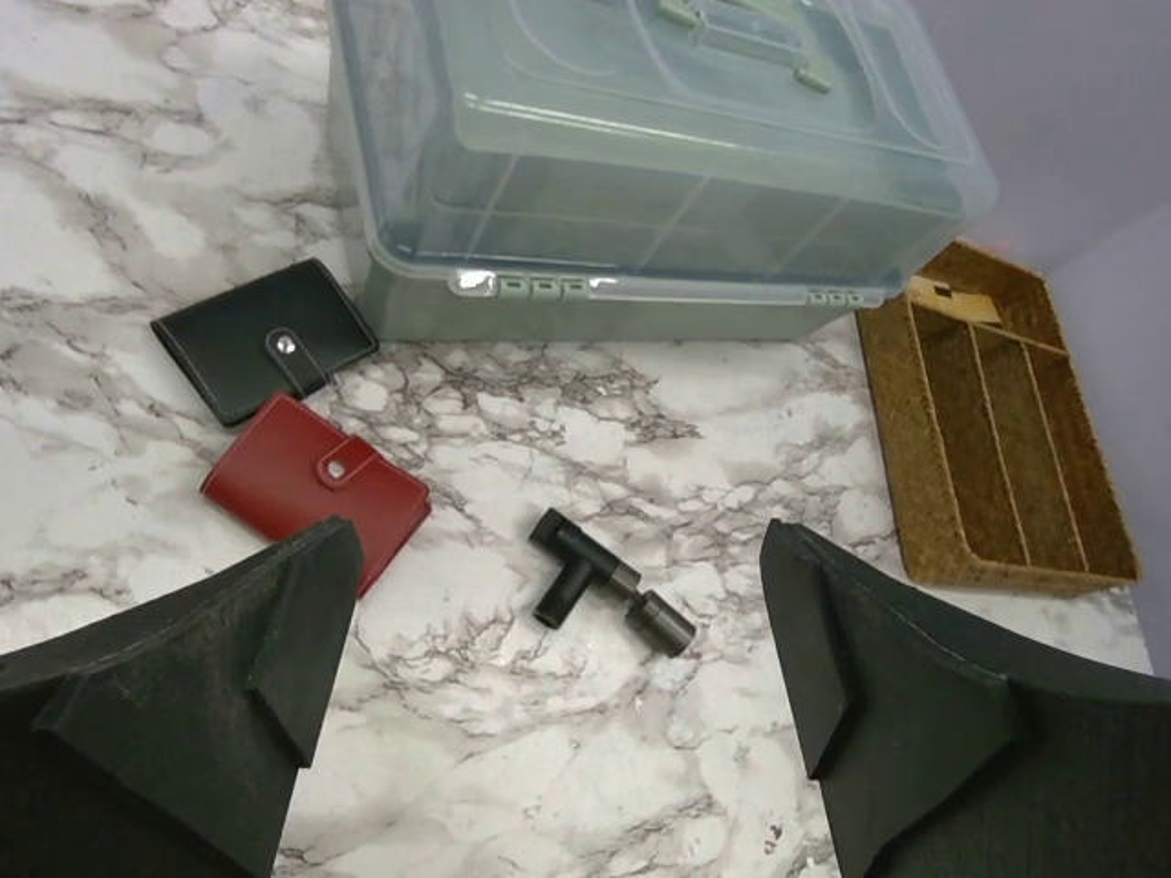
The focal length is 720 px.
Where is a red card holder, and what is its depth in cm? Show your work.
Location: (315, 480)
Edge pixels: (239, 438), (401, 548)
Apparent size = √((401 - 239)² + (548 - 438)²) = 196 px
Actual size ≈ 10.6 cm
Depth = focal length × actual size / apparent size = 720 × 10.6 / 196 = 38.9 cm
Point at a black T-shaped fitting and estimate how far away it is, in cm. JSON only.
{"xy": [612, 580], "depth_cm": 46.2}
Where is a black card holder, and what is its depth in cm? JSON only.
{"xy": [266, 341], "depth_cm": 41.6}
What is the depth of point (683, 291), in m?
0.460
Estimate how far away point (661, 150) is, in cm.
35.3
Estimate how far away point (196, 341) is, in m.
0.400
